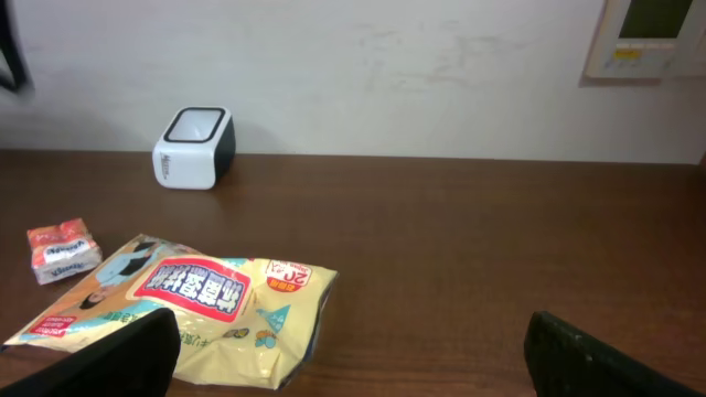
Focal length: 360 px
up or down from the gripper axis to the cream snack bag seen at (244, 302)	Down.
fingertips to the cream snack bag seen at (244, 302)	216 mm.
